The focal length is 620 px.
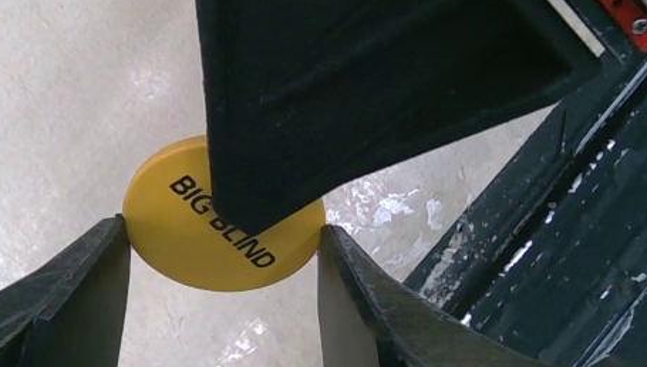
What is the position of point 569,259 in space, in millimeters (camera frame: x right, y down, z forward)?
(117, 36, 314)

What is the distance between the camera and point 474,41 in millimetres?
100

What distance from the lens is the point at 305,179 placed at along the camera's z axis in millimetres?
124

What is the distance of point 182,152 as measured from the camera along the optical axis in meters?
0.134

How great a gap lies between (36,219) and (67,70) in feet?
0.214

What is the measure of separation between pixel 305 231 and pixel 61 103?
153 mm

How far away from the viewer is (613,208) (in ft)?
1.039

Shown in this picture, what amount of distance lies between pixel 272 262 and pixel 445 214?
16.2cm

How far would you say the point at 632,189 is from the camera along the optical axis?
0.318 m

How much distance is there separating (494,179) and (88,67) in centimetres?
19.4

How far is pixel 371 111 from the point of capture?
111mm

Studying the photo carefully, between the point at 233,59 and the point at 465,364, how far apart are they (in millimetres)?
63

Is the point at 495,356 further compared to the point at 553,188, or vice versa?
the point at 553,188

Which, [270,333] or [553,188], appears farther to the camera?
[553,188]

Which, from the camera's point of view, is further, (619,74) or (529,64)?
(619,74)

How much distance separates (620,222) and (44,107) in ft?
0.905

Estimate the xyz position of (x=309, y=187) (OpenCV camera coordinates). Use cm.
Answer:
(-0.3, 0.1, 12.5)

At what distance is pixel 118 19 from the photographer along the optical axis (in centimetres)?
25.1

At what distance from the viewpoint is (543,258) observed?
0.311 metres

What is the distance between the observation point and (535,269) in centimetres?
31.1

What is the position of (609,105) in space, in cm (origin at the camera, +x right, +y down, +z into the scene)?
(13.9, -3.9, 31.5)

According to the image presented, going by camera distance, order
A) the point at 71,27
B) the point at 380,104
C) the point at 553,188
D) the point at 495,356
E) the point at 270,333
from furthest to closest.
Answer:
the point at 553,188 > the point at 270,333 > the point at 71,27 > the point at 380,104 > the point at 495,356

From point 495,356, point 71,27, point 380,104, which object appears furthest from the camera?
point 71,27
